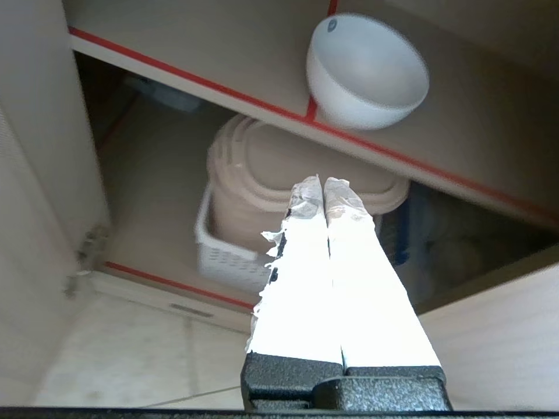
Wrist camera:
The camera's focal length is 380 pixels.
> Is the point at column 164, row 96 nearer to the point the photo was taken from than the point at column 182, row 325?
No.
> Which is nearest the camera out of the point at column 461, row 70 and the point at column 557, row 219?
The point at column 557, row 219.
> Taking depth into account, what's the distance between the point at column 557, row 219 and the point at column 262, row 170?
0.335 metres.
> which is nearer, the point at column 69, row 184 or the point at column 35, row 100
The point at column 35, row 100.
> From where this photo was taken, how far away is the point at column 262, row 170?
0.439 metres.
